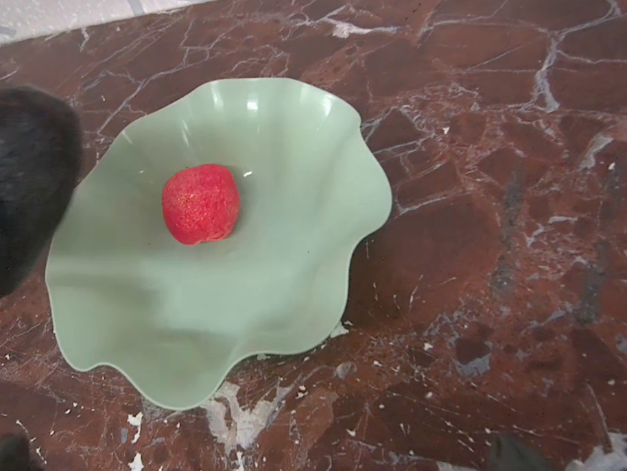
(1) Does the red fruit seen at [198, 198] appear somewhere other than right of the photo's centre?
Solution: yes
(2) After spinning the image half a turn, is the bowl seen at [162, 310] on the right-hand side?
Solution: yes
